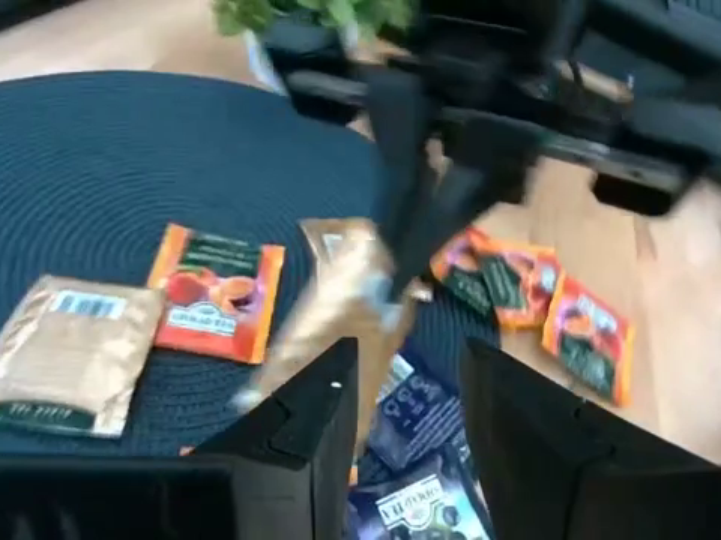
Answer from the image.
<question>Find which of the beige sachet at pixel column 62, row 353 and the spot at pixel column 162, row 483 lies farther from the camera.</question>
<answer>the beige sachet at pixel column 62, row 353</answer>
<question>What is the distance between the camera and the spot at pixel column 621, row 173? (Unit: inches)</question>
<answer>7.3 in</answer>
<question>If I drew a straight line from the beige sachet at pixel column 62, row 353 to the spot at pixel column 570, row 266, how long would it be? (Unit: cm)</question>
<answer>34.6 cm</answer>
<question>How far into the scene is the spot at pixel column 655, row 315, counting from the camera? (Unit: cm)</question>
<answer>37.9 cm</answer>
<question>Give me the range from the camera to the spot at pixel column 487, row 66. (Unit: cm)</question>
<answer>18.8 cm</answer>
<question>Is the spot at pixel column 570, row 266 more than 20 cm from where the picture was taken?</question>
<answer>yes</answer>
